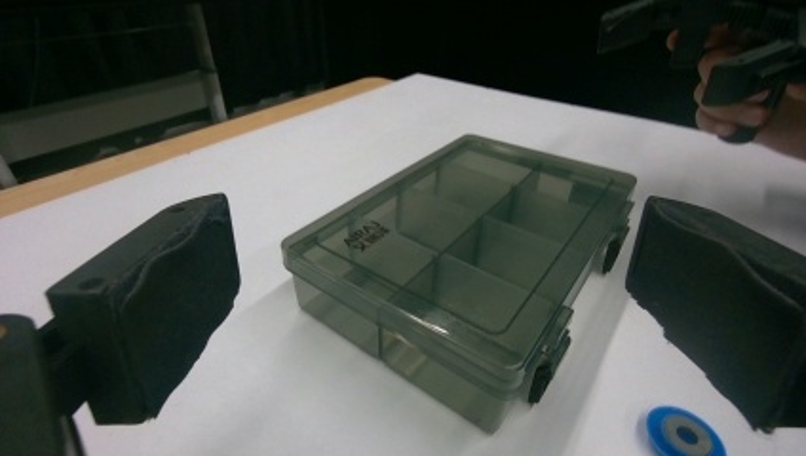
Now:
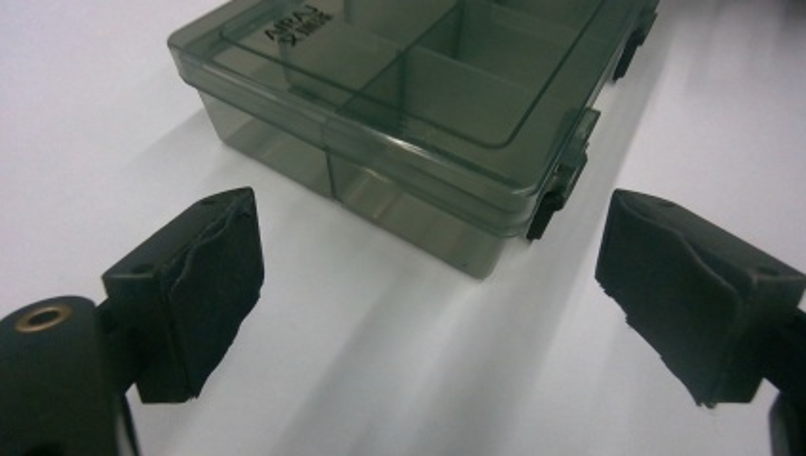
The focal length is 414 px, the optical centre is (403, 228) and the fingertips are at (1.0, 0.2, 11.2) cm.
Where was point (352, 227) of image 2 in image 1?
[391, 381]
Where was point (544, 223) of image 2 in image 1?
[541, 390]
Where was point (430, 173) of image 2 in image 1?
[448, 348]
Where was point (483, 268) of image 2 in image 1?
[491, 425]
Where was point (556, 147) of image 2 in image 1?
[539, 334]
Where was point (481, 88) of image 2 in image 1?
[489, 288]
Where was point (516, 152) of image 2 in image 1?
[510, 338]
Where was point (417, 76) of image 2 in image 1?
[444, 277]
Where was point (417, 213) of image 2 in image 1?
[441, 376]
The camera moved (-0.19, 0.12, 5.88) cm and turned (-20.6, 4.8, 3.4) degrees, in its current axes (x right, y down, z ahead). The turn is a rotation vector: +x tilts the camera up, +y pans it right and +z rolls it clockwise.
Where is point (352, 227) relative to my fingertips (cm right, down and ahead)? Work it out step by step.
Same point in image 1: (391, 381)
Lens distortion: small
Corrected for the turn = (391, 381) rotated by (20.6, -4.8, -3.4) degrees = (362, 227)
Parallax in x = 362 - 352 = 10 px
Pixels from centre = 362 - 403 = -41 px
Depth = (focal length * move right - pixels from centre * move ahead) / parallax = (414 * (-0.19) - (-41) * 5.88) / 10 = (-78.66 - (-241.08)) / 10 = 162.42 / 10 = 16.2 cm
Right of the camera = (x - centre x) * depth / focal length = (352 - 403) * 16.2 / 414 = -2.0 cm
Down from the camera = (y - centre y) * depth / focal length = (227 - 228) * 16.2 / 414 = 0.0 cm
From the fingertips = (right, down, depth) - fingertips = (-2.0, 0.0, 16.2) - (1.0, 0.2, 11.2) = (-3.0, -0.2, 5.0) cm
Is that point where the fingertips would close? no
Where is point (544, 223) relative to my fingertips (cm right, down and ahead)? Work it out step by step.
Same point in image 1: (541, 390)
Lens distortion: small
Corrected for the turn = (541, 390) rotated by (20.6, -4.8, -3.4) degrees = (500, 225)
Parallax in x = 500 - 544 = -44 px
Pixels from centre = 500 - 403 = 97 px
Depth = (focal length * move right - pixels from centre * move ahead) / parallax = (414 * (-0.19) - 97 * 5.88) / (-44) = (-78.66 - 570.36) / (-44) = -649.02 / (-44) = 14.8 cm
Right of the camera = (x - centre x) * depth / focal length = (544 - 403) * 14.8 / 414 = 5.0 cm
Down from the camera = (y - centre y) * depth / focal length = (223 - 228) * 14.8 / 414 = -0.2 cm
From the fingertips = (right, down, depth) - fingertips = (5.0, -0.2, 14.8) - (1.0, 0.2, 11.2) = (4.0, -0.4, 3.6) cm
Is that point where the fingertips would close? no
